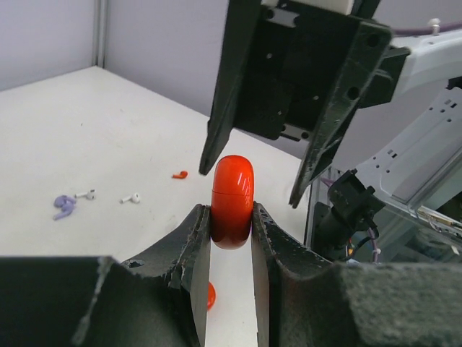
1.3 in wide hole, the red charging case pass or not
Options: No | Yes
Yes
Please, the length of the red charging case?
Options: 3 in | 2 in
2 in
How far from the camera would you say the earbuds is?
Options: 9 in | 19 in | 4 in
19 in
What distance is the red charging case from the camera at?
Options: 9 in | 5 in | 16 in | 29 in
5 in
